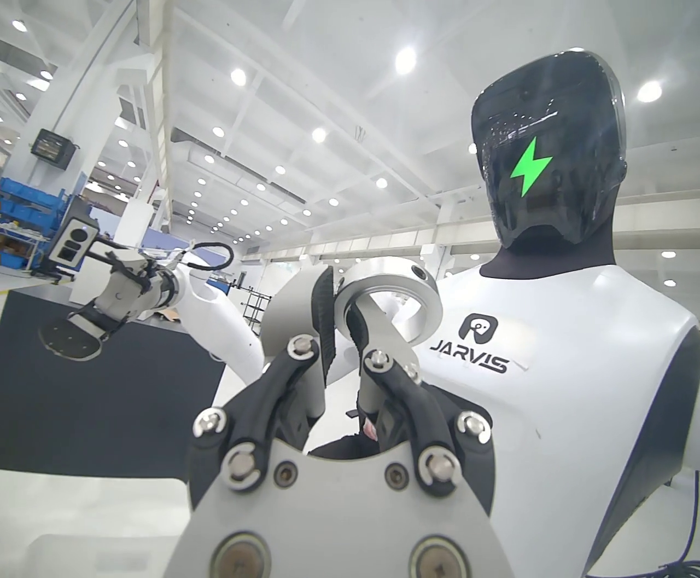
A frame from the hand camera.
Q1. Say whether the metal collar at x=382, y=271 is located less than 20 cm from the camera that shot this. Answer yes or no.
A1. Yes.

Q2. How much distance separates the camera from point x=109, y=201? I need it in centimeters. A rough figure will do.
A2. Looks like 674 cm.

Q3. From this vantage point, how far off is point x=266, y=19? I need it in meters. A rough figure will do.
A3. Approximately 3.79 m.

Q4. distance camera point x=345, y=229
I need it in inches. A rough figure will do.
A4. Approximately 323 in.

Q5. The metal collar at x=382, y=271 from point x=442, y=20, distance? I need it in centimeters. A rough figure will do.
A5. The distance is about 499 cm.

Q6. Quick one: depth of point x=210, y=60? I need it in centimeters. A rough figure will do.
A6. Maybe 458 cm.

